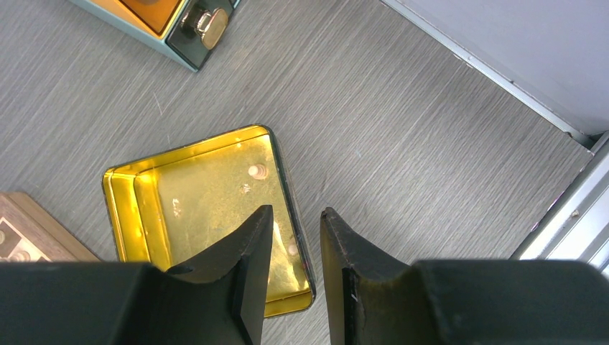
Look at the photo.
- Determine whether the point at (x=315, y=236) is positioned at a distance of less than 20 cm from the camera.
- no
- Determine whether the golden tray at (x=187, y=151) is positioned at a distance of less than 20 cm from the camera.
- no
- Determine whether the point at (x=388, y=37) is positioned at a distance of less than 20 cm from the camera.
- no
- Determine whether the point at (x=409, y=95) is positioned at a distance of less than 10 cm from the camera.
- no
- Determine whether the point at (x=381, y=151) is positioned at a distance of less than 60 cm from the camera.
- yes
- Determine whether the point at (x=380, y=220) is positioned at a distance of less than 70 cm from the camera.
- yes
